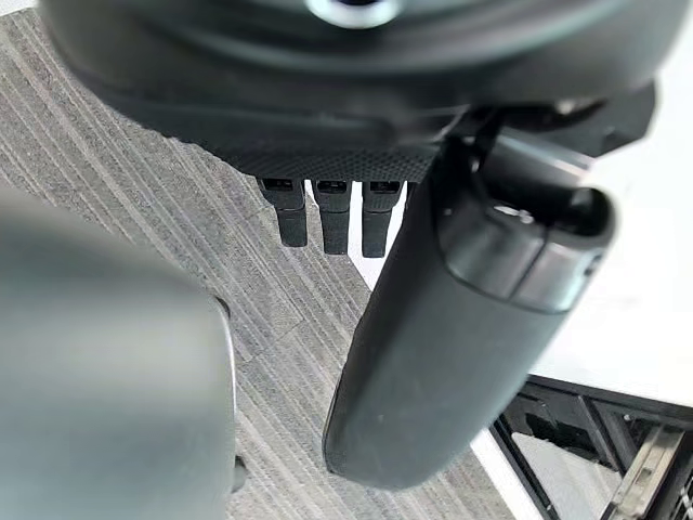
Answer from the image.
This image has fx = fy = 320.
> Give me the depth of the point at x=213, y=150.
7.3 centimetres
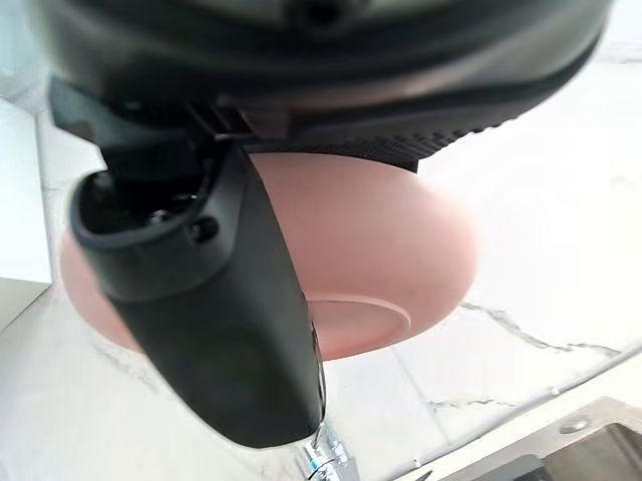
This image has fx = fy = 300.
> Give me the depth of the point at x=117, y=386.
67.9 centimetres
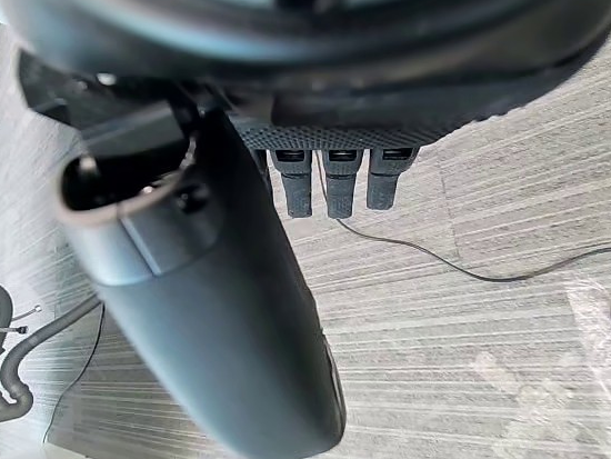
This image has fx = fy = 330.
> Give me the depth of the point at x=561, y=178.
51.2 centimetres
